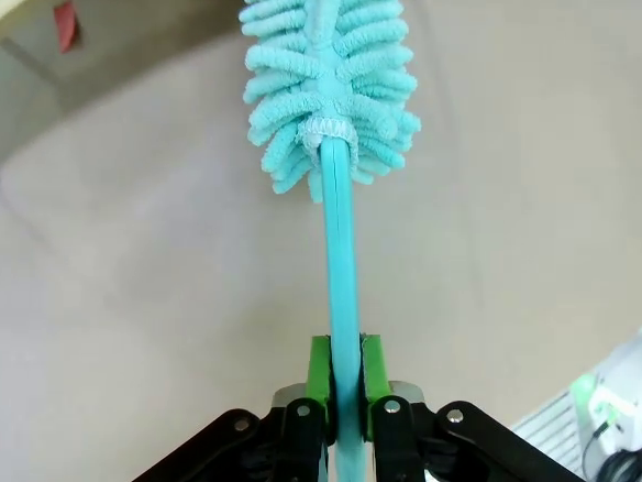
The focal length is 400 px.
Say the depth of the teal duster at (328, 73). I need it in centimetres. ~12.2 cm.
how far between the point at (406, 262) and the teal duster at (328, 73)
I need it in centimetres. ~20.4 cm.
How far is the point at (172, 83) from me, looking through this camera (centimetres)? ~27.4 cm.
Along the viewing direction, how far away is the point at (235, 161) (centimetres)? ~28.3 cm.
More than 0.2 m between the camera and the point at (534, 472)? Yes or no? No.
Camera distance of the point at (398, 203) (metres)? ~0.299 m.
